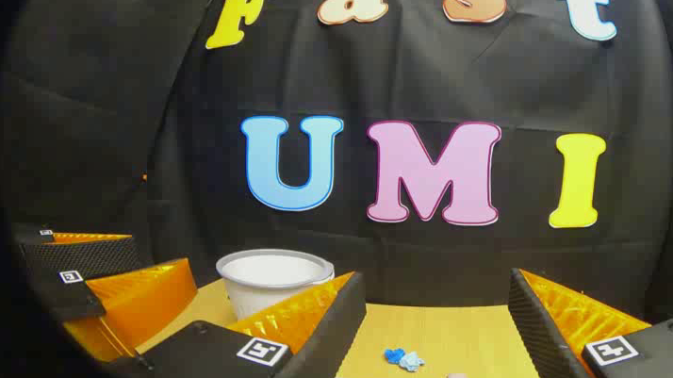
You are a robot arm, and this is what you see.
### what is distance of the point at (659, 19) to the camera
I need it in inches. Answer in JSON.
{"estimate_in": 16.5}

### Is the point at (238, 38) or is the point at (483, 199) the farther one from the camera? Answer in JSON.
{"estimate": "point at (238, 38)"}

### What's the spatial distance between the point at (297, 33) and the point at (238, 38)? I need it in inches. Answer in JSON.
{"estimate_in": 9.7}

